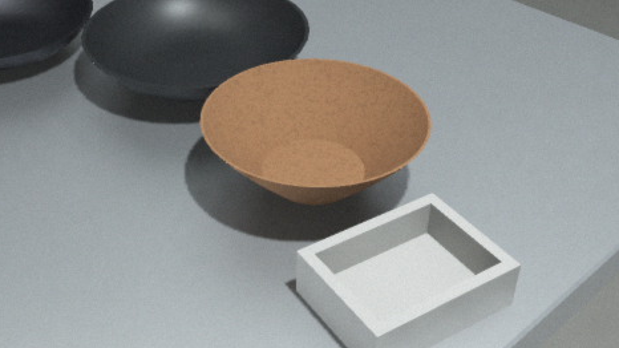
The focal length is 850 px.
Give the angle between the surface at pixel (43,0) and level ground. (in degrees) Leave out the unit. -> 40
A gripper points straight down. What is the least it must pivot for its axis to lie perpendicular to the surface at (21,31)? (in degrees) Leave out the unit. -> 0
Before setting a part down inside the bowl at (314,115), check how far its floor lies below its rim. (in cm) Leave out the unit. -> 4
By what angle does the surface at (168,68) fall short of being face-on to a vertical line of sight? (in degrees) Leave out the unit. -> 0
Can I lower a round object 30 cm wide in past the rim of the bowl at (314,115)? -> Nope.
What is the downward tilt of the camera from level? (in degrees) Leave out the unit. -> 38
